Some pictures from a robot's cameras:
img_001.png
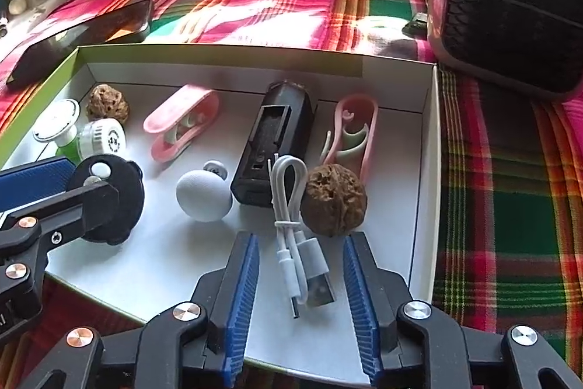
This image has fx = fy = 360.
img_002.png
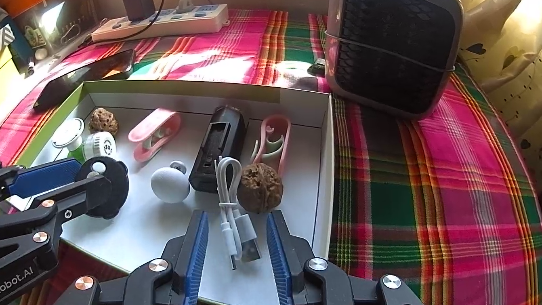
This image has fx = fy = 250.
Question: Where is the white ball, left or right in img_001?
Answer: left

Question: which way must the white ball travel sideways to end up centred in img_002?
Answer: right

